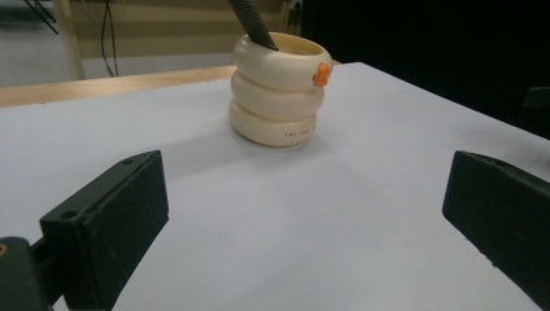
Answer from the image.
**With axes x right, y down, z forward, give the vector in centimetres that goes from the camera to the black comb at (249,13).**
(-2.2, -12.6, 24.8)

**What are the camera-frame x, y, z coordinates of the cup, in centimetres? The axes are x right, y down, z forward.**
(0.4, -7.1, 25.8)

